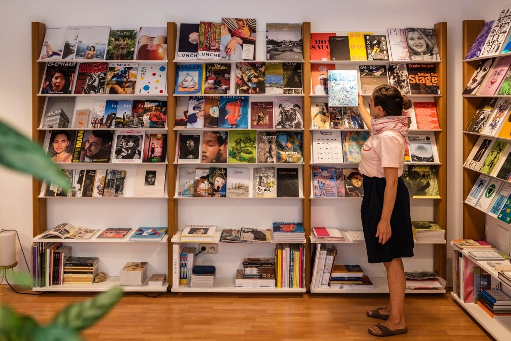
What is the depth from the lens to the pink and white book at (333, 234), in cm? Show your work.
Opposite edges: (313, 235), (349, 236)
Actual span parallel to the image plane ≈ 29.6 cm
Span in pixels = √((349 − 313)² + (236 − 235)²) = 36 px
Focal length ≈ 420 px
Distance from the camera = focal length × actual span / span in pixels = 420 × 29.6 / 36 = 345.3 cm
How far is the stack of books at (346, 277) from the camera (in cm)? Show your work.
Opposite edges: (330, 276), (363, 276)
Actual span parallel to the image plane ≈ 26.7 cm
Span in pixels = 363 − 330 = 33 px
Distance from the camera = focal length × actual span / span in pixels = 420 × 26.7 / 33 = 339.8 cm
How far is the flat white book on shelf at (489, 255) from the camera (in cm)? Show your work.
Opposite edges: (469, 255), (503, 255)
Actual span parallel to the image plane ≈ 24.8 cm
Span in pixels = 503 − 469 = 34 px
Distance from the camera = focal length × actual span / span in pixels = 420 × 24.8 / 34 = 306.4 cm
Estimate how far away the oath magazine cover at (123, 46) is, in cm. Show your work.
Opposite edges: (107, 44), (135, 44)
Actual span parallel to the image plane ≈ 23.0 cm
Span in pixels = 135 − 107 = 28 px
Distance from the camera = focal length × actual span / span in pixels = 420 × 23.0 / 28 = 345.0 cm
